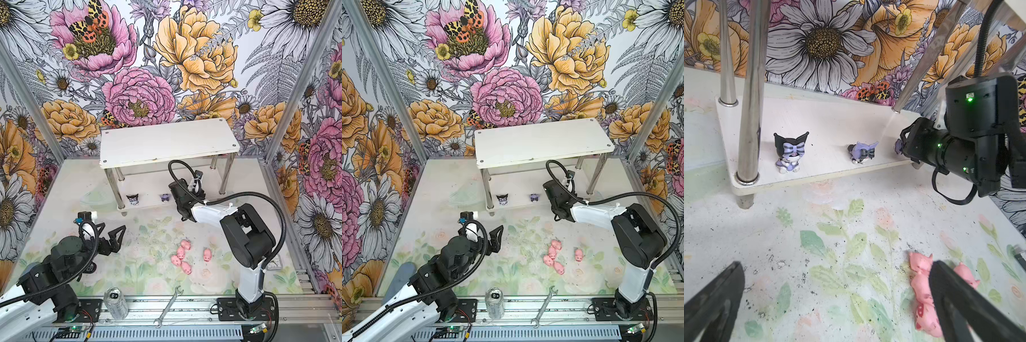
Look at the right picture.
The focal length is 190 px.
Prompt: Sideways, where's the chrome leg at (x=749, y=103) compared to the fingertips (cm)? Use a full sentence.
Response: Relative to the jaws, the side-to-side position of the chrome leg at (x=749, y=103) is 8.1 centimeters left.

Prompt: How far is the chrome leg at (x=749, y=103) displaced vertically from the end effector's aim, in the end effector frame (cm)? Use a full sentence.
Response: Seen from the wrist camera, the chrome leg at (x=749, y=103) sits off the gripper axis vertically, at 5.5 centimeters up.

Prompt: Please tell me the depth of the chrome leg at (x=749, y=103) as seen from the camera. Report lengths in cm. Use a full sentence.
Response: As far as I can tell, the chrome leg at (x=749, y=103) is 17.9 centimeters from the camera.

